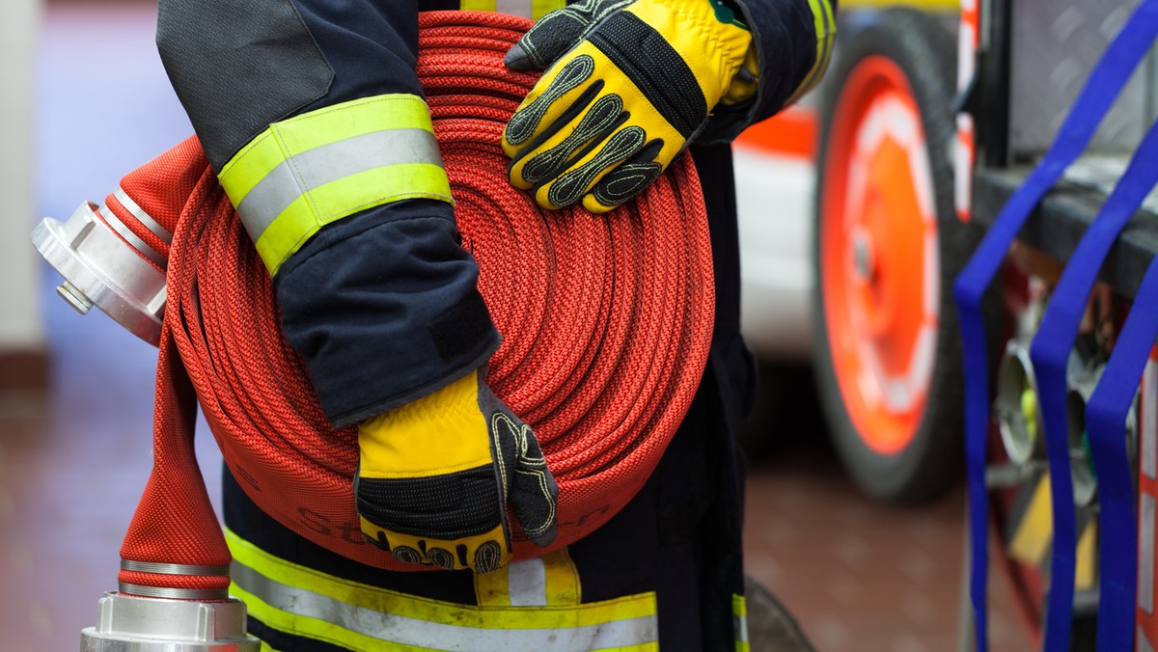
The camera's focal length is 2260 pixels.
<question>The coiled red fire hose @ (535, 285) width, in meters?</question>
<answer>Somewhere near 0.413 meters.</answer>
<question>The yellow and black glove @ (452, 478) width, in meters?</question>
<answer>Somewhere near 0.129 meters.</answer>
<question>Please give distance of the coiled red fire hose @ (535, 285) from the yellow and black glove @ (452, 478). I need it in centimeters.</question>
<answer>Best guess: 17.4 centimeters.</answer>
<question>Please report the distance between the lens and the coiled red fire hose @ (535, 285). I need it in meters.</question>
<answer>Maybe 1.608 meters.</answer>
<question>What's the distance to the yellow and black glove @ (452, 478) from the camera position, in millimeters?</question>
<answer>The depth is 1506 millimeters.</answer>
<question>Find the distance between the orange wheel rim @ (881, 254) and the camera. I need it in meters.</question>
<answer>Around 3.216 meters.</answer>
